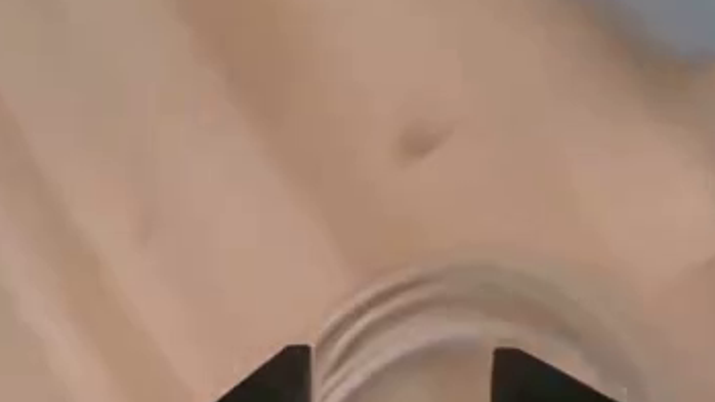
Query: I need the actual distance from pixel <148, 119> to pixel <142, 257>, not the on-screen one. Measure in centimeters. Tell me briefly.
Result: Going straight from pixel <148, 119> to pixel <142, 257> covers 6.3 centimetres.
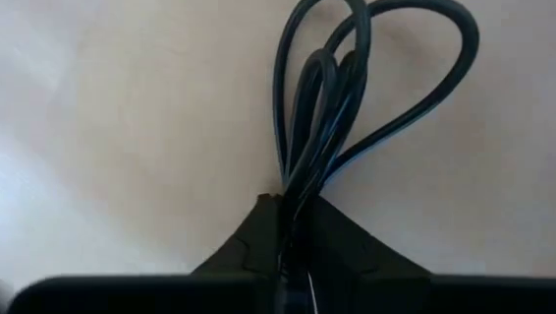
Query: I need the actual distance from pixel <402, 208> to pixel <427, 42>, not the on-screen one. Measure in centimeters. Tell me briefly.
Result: Going straight from pixel <402, 208> to pixel <427, 42> covers 5.1 centimetres.
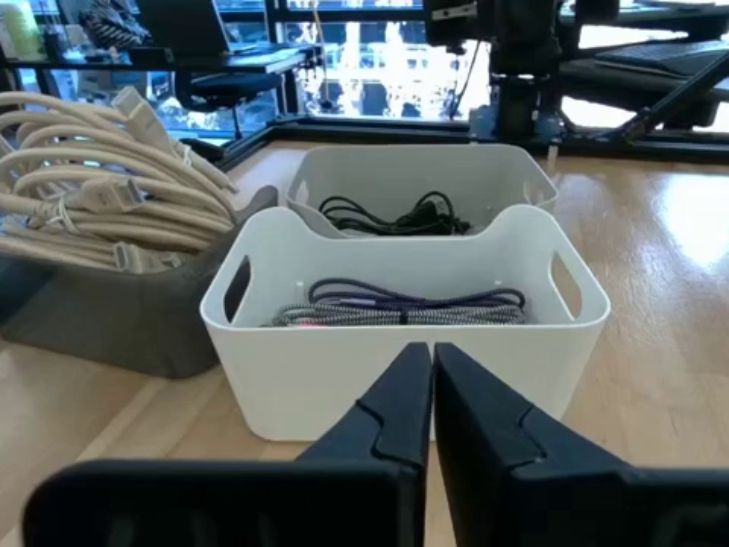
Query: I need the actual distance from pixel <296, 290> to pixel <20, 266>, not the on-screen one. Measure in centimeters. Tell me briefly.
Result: Going straight from pixel <296, 290> to pixel <20, 266> covers 16.9 centimetres.
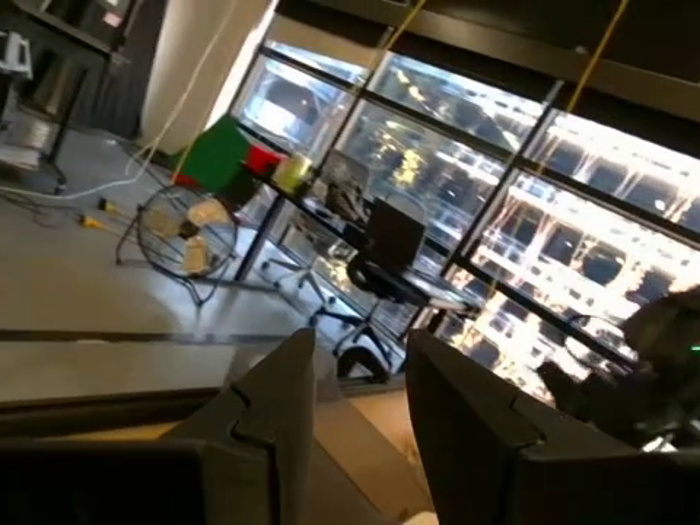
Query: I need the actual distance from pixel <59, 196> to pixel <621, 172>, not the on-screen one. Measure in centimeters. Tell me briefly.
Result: Going straight from pixel <59, 196> to pixel <621, 172> covers 368.9 centimetres.
